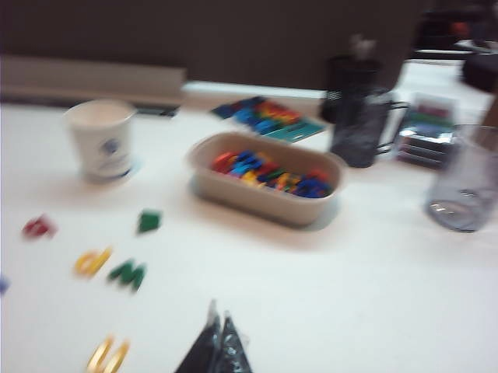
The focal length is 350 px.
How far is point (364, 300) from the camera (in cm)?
31.9
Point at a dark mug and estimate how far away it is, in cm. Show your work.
Pixel: (362, 118)
Edges: (349, 164), (380, 89)
Size in pixels = √((380 - 349)² + (164 - 89)²) = 81 px
Real size ≈ 11.5 cm
Distance from the camera = focal length × real size / size in pixels = 350 × 11.5 / 81 = 49.7 cm
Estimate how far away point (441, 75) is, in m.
0.899
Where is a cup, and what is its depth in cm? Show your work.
Pixel: (104, 128)
Edges: (95, 100), (120, 175)
Size in pixels = √((120 - 95)² + (175 - 100)²) = 79 px
Real size ≈ 9.6 cm
Distance from the camera = focal length × real size / size in pixels = 350 × 9.6 / 79 = 42.5 cm
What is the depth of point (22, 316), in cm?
28.9
